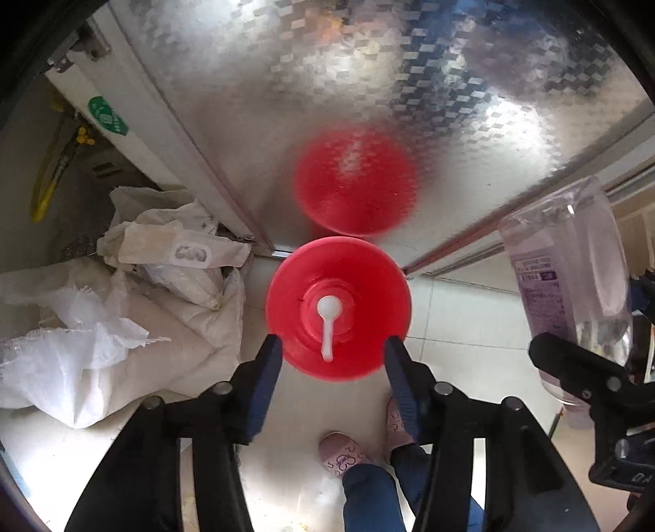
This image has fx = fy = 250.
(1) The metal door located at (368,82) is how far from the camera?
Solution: 107 millimetres
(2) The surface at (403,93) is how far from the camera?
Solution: 110 millimetres
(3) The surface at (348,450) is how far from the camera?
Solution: 492 millimetres
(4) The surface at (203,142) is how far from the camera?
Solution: 166 millimetres
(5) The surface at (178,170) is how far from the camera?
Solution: 201 millimetres
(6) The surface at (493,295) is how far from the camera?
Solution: 623 millimetres
